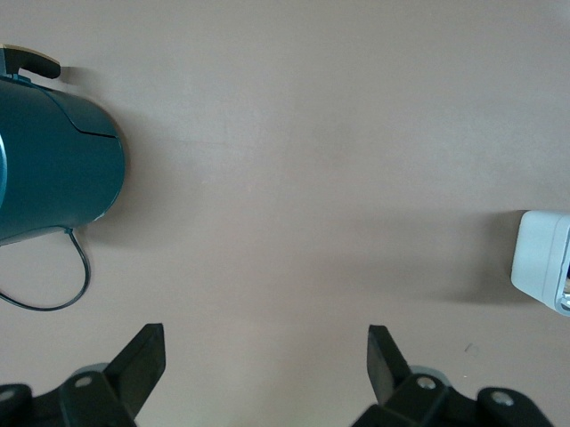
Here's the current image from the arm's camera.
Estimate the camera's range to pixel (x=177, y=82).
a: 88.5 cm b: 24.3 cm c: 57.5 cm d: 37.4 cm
c
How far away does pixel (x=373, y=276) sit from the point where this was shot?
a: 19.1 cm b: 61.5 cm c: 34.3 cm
b
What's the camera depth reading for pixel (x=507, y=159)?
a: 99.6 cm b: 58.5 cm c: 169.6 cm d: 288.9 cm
b
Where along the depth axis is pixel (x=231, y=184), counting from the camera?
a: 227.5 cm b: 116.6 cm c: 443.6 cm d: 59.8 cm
d
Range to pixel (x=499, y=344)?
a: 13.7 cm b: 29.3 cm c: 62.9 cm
c
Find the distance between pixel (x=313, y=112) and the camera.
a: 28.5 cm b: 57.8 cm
b
